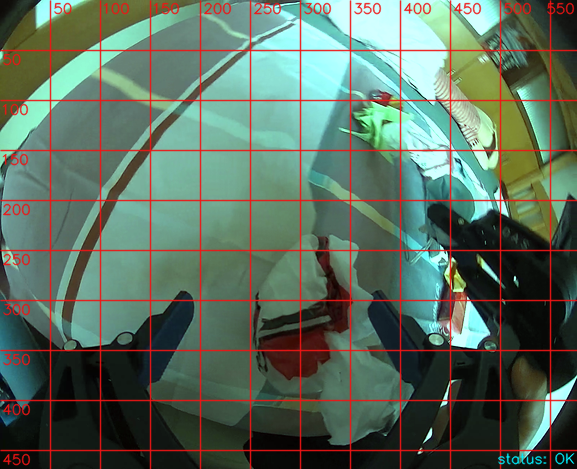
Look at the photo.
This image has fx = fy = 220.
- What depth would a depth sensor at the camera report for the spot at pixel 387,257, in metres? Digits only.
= 0.216
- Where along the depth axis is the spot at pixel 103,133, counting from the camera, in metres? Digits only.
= 0.125
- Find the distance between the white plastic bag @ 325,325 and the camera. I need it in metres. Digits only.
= 0.112
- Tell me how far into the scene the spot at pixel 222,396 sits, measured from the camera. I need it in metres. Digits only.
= 0.119
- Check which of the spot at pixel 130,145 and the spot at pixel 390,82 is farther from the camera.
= spot at pixel 390,82
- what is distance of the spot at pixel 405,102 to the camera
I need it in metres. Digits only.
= 0.407
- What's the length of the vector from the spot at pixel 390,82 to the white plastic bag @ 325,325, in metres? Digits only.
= 0.585
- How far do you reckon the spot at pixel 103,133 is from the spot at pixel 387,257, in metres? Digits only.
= 0.297
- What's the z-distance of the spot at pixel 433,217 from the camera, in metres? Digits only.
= 0.148
